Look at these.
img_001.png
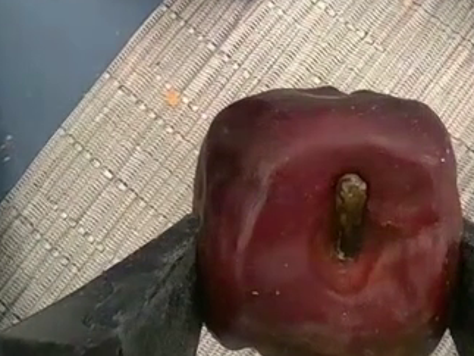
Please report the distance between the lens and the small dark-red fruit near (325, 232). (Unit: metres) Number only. 0.087
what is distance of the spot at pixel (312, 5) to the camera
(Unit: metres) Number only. 0.161
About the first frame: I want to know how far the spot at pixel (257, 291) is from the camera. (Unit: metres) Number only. 0.085
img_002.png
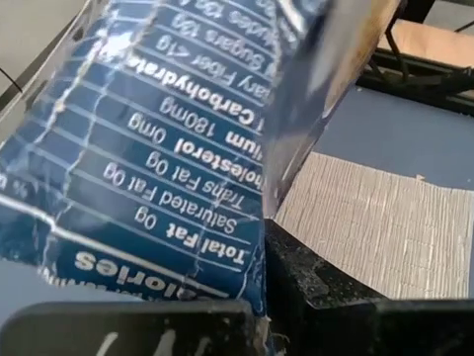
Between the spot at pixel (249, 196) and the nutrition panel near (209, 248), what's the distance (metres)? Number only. 0.014
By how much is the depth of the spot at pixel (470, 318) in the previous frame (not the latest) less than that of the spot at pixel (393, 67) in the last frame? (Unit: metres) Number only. 0.412
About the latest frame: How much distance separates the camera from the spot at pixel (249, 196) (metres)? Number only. 0.072
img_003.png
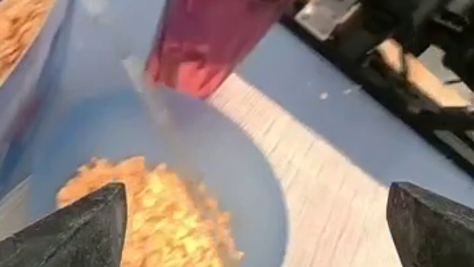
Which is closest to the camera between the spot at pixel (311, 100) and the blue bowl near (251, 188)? blue bowl near (251, 188)
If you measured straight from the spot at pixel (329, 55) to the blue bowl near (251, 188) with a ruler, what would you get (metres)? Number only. 0.321
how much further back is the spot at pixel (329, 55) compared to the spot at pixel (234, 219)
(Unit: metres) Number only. 0.257
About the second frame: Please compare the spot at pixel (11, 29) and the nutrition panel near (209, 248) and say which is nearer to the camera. nutrition panel near (209, 248)
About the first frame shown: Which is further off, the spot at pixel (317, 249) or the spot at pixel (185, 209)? spot at pixel (185, 209)
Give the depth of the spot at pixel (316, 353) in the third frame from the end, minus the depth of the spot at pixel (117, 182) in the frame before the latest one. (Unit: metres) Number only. 0.020
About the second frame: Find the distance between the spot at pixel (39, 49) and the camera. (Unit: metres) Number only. 1.698
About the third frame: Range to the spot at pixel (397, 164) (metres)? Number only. 0.533
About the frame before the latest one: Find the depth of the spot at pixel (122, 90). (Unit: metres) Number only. 0.067
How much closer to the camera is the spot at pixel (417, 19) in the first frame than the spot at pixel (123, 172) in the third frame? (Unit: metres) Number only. 0.168
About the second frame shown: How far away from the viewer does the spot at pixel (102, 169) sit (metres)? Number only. 0.065
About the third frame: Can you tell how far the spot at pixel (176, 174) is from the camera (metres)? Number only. 0.343
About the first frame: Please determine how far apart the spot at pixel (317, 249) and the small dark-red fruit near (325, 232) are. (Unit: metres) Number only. 0.003
